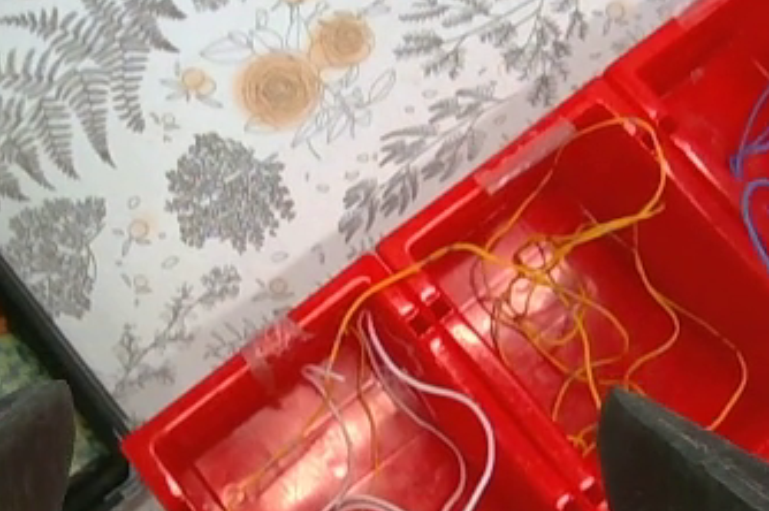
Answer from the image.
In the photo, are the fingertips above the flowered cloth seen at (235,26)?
No.
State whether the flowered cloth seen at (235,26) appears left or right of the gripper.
The lateral correction needed for the flowered cloth seen at (235,26) is to the left.
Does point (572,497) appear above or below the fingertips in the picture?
In the picture, point (572,497) is below the fingertips.
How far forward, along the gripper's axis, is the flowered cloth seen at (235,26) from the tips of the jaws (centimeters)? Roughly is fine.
Counting only the direction the gripper points, the flowered cloth seen at (235,26) is ahead of the jaw tips by 31 centimeters.
